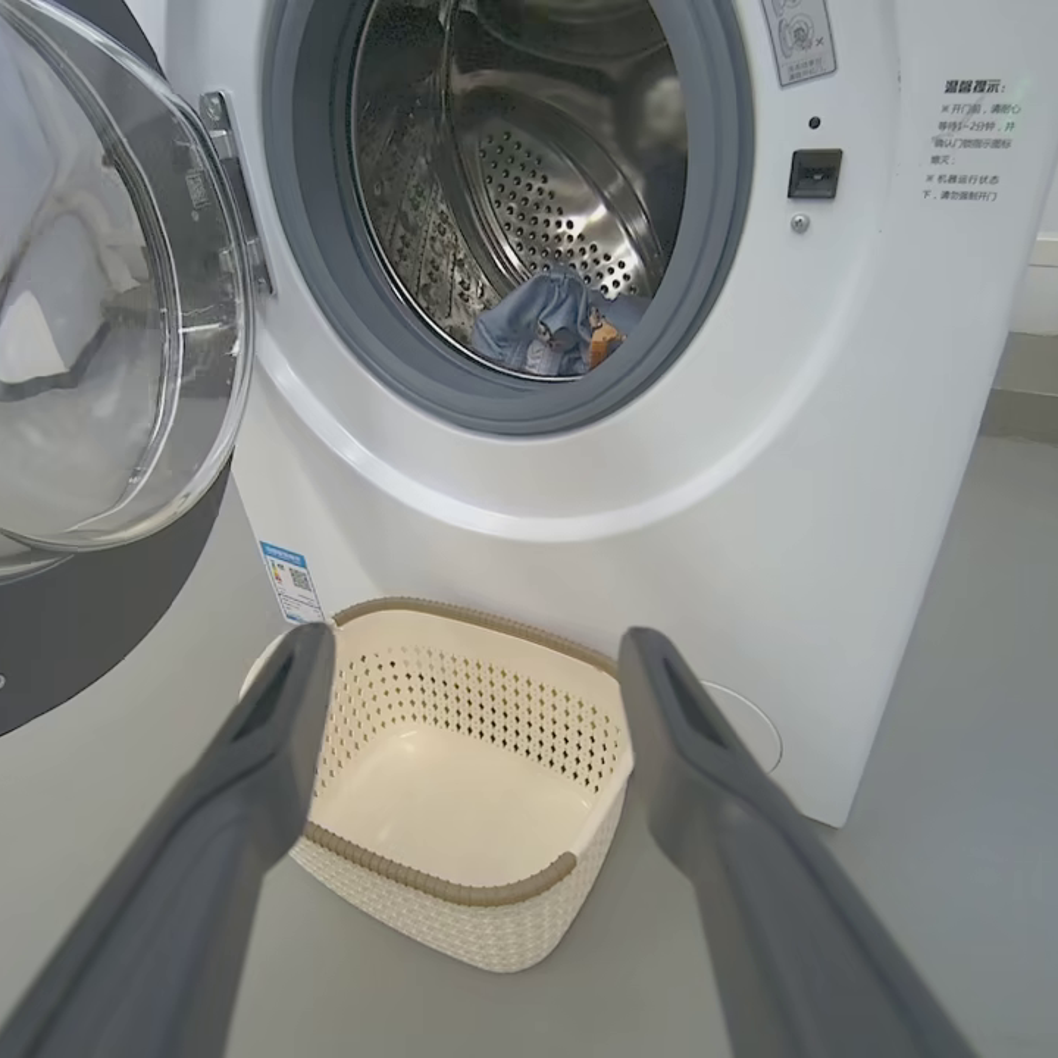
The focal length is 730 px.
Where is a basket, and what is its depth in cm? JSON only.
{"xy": [476, 739], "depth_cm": 63.3}
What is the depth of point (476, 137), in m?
0.702
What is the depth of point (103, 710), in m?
0.731
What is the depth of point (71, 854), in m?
0.593
